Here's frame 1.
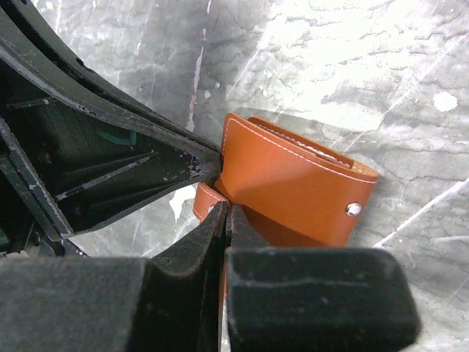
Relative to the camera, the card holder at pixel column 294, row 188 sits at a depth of 13 centimetres.
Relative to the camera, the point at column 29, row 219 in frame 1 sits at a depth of 12 centimetres.
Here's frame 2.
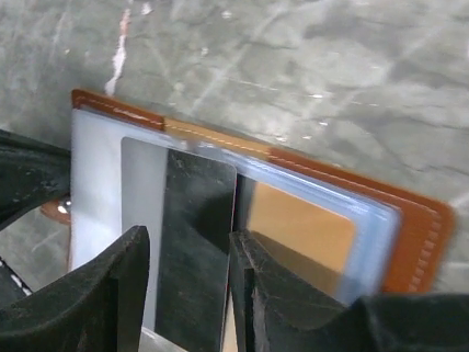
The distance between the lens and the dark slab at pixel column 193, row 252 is 16 centimetres.
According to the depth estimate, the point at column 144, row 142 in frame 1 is 13 centimetres from the camera.
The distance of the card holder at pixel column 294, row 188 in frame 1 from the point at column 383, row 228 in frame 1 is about 5 centimetres.
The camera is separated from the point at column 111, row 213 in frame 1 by 14 centimetres.
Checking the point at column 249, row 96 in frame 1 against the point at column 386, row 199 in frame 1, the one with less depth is the point at column 386, row 199 in frame 1.
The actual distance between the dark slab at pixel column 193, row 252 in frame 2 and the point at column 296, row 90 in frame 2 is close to 7 centimetres.
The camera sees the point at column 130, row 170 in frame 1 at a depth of 14 centimetres.
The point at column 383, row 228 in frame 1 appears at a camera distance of 13 centimetres.
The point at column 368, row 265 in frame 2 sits 13 centimetres from the camera.
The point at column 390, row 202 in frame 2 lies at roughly 13 centimetres from the camera.
